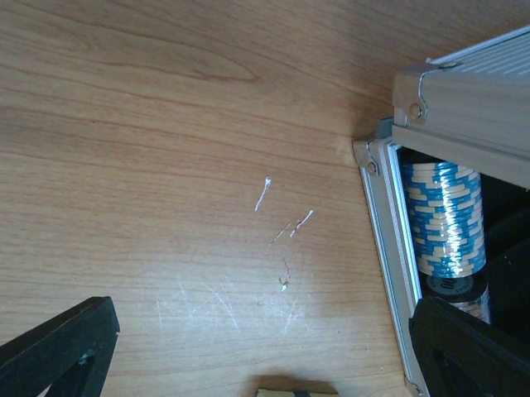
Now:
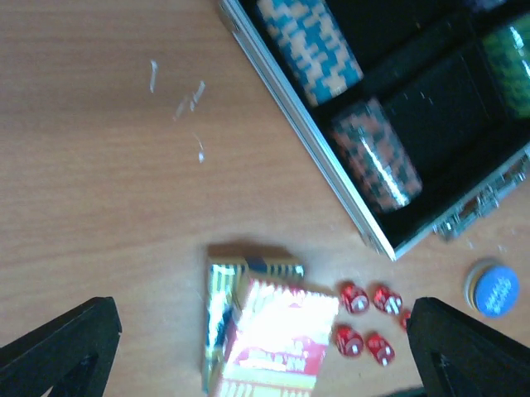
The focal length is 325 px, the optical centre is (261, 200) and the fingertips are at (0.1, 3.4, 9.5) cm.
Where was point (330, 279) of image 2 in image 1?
out of view
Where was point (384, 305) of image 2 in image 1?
out of view
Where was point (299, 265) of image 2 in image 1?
out of view
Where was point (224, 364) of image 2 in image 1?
out of view
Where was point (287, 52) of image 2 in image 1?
[423, 219]
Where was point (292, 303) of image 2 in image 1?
out of view
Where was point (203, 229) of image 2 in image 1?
[261, 360]
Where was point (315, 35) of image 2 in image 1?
[464, 219]
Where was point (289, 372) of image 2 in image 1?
out of view
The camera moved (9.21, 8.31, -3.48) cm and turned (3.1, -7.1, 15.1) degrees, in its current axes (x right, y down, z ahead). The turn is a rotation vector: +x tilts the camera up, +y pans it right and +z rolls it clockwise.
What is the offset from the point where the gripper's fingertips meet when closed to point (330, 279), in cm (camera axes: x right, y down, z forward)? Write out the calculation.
In image 1: out of view, so can't triangulate
Depth by eye ≈ 25.4 cm
Right of the camera = (x − centre x) × depth ÷ focal length = (330 − 261) × 25.4 ÷ 325 = 5.4 cm
Down from the camera = (y − centre y) × depth ÷ focal length = (279 − 200) × 25.4 ÷ 325 = 6.2 cm
Offset = (right, down, depth) − fingertips = (5.4, 6.2, 25.4) − (0.1, 3.4, 9.5) = (5.3, 2.8, 15.9) cm
Between the fingers? no
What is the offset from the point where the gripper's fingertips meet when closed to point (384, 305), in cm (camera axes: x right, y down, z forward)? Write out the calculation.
In image 1: out of view, so can't triangulate
Depth by eye ≈ 25.7 cm
Right of the camera = (x − centre x) × depth ÷ focal length = (384 − 261) × 25.7 ÷ 325 = 9.7 cm
Down from the camera = (y − centre y) × depth ÷ focal length = (305 − 200) × 25.7 ÷ 325 = 8.3 cm
Offset = (right, down, depth) − fingertips = (9.7, 8.3, 25.7) − (0.1, 3.4, 9.5) = (9.6, 4.9, 16.2) cm
Between the fingers? no
